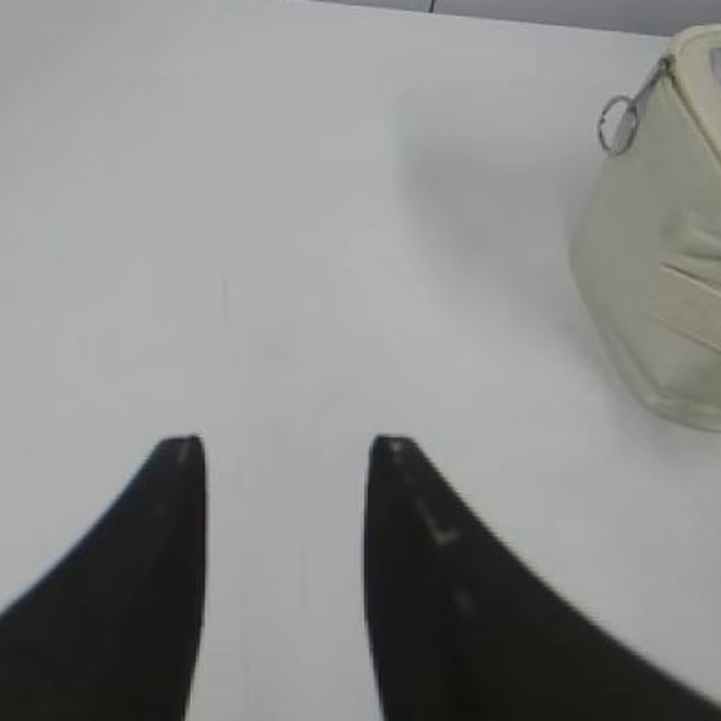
Prompt: To get my fingers lined up with the bag located at (705, 284), which way and how far do I move sideways? Measure in m. Answer in JSON. Positive means right.
Response: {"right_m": 0.180}

Prompt: What distance along the pointing axis separates the jaws from the bag located at (705, 284)? Measure in m. Answer in JSON.
Response: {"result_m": 0.254}

